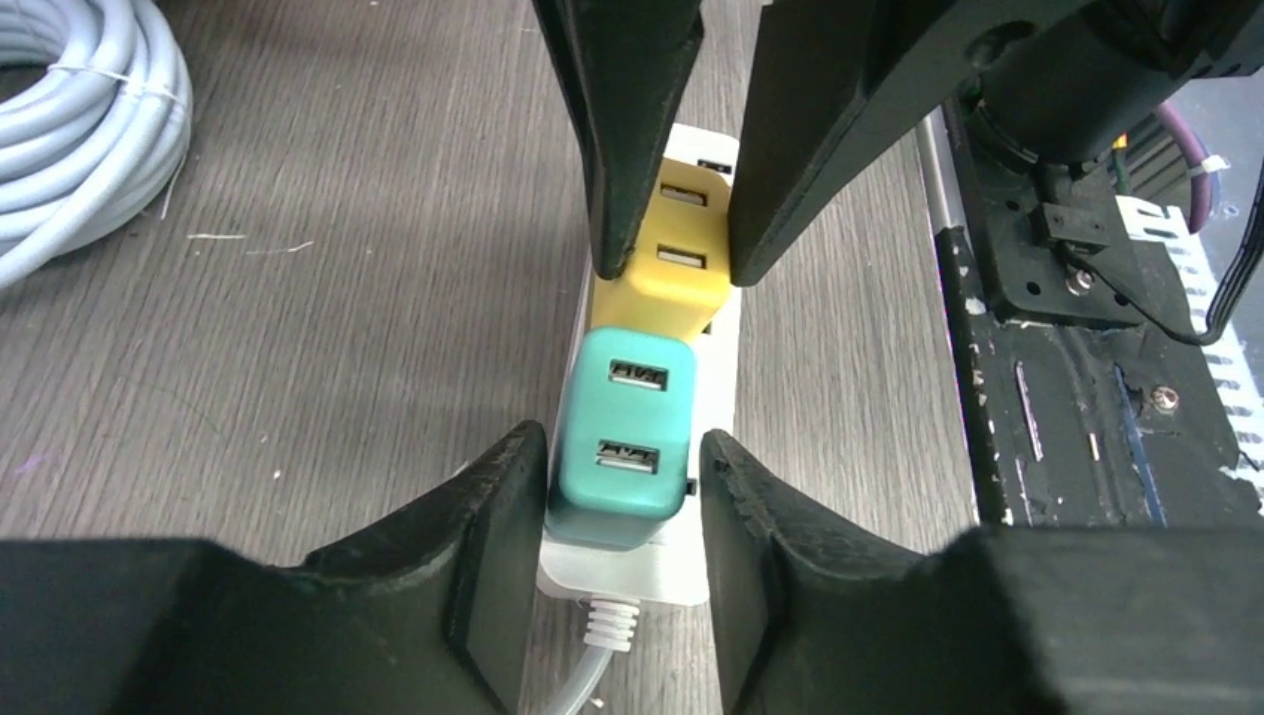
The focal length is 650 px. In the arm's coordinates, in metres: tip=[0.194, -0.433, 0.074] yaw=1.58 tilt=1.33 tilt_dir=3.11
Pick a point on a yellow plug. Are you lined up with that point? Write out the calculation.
Yellow plug: pixel (667, 276)
Going straight down, the gripper lands at: (621, 438)
Error right in the picture ≈ 0.007 m
Error up in the picture ≈ 0.031 m
Picture right, in the arm's axes = (cos(yaw), sin(yaw)) = (cos(1.58), sin(1.58)) = (-0.009, 1.000)
Picture up, in the arm's axes = (-sin(yaw), cos(yaw)) = (-1.000, -0.009)
Move = error right × picture right + error up × picture up = 0.007 × (-0.009, 1.000) + 0.031 × (-1.000, -0.009) = (-0.031, 0.007) m
Goal = tip + move = (0.194, -0.433) + (-0.031, 0.007) = (0.163, -0.426) m
Distance to move = √((-0.031)² + 0.007²) = 0.032 m
Lined up (within 0.02 m)? 0.032 ≥ 0.02, so no
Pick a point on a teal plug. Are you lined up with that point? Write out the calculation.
Teal plug: pixel (625, 423)
Going straight down, the gripper lands at: (621, 438)
Error right in the picture ≈ -0.002 m
Error up in the picture ≈ -0.005 m (measured parallel to the ground, though from here the point appears above the landing spot)
Picture right, in the arm's axes = (cos(yaw), sin(yaw)) = (cos(1.58), sin(1.58)) = (-0.009, 1.000)
Picture up, in the arm's axes = (-sin(yaw), cos(yaw)) = (-1.000, -0.009)
Move = error right × picture right + error up × picture up = -0.002 × (-0.009, 1.000) + (-0.005) × (-1.000, -0.009) = (0.005, -0.002) m
Goal = tip + move = (0.194, -0.433) + (0.005, -0.002) = (0.199, -0.435) m
Distance to move = √(0.005² + (-0.002)²) = 0.005 m
Lined up (within 0.02 m)? 0.005 < 0.02, so yes
